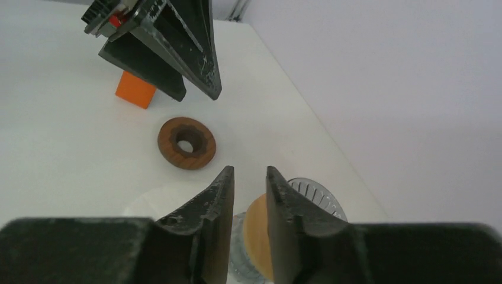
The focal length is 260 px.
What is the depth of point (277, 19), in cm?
74.3
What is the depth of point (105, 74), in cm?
45.0
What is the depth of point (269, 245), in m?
0.311
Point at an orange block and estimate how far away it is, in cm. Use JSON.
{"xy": [135, 90], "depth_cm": 41.8}
